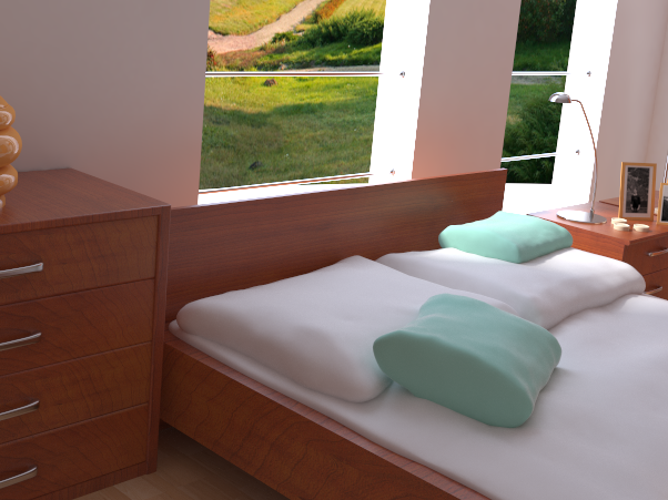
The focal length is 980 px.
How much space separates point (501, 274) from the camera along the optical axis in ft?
8.55

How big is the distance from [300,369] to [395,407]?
8.5 inches

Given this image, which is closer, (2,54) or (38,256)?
(38,256)

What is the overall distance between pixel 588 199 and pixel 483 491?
8.80 ft

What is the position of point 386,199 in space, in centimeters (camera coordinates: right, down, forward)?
(15, -15, 284)

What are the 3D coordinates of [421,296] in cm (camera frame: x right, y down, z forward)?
(21, 11, 242)

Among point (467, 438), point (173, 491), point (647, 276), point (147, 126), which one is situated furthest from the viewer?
point (647, 276)

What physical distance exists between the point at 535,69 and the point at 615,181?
1.94 metres

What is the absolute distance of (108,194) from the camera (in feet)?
7.02

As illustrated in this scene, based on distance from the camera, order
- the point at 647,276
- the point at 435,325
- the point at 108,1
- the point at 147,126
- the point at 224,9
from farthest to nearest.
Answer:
the point at 224,9, the point at 647,276, the point at 147,126, the point at 108,1, the point at 435,325

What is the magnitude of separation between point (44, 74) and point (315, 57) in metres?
3.29

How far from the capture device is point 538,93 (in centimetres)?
612

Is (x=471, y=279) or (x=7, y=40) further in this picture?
(x=471, y=279)

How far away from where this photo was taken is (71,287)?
6.49 ft

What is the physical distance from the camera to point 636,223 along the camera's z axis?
3234mm

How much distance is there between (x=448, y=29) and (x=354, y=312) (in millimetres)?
1375

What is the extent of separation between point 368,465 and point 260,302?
1.79ft

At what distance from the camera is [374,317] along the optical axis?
223cm

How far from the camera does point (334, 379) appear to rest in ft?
6.48

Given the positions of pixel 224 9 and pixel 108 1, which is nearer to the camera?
pixel 108 1

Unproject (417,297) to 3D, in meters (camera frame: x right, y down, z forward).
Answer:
(0.20, 0.12, 2.40)

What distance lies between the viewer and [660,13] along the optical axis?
424 centimetres

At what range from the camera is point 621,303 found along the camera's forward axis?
2.73m
